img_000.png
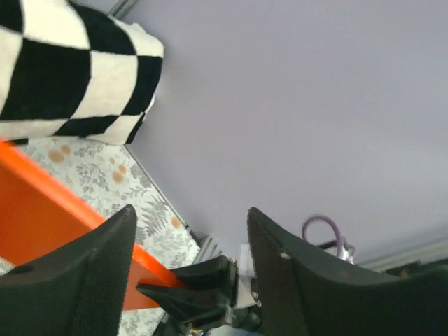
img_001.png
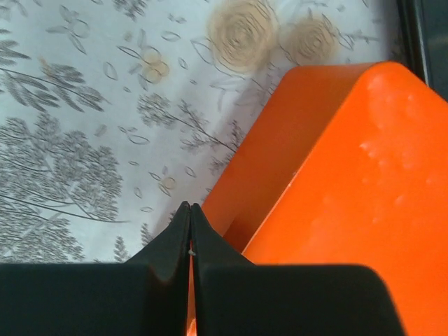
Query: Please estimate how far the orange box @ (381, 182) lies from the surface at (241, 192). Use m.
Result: roughly 0.063 metres
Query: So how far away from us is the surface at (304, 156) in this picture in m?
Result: roughly 0.127 metres
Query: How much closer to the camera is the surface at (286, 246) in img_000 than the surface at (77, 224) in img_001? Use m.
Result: 0.077 metres
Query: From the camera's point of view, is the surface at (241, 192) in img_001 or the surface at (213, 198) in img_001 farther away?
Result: the surface at (213, 198) in img_001
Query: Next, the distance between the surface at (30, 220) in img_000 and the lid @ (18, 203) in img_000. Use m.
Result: roughly 0.027 metres
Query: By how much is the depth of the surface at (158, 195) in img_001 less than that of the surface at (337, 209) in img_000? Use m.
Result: 0.734 metres
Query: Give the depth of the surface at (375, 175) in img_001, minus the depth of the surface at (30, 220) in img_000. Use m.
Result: -0.158 metres
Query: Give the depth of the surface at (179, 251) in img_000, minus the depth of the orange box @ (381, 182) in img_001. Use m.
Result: 0.776 metres
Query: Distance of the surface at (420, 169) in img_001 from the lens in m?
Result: roughly 0.141 metres
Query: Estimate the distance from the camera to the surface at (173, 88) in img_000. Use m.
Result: roughly 0.907 metres
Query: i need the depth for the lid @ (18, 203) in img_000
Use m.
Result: roughly 0.276 metres
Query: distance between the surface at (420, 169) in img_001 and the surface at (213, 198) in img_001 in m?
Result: roughly 0.102 metres
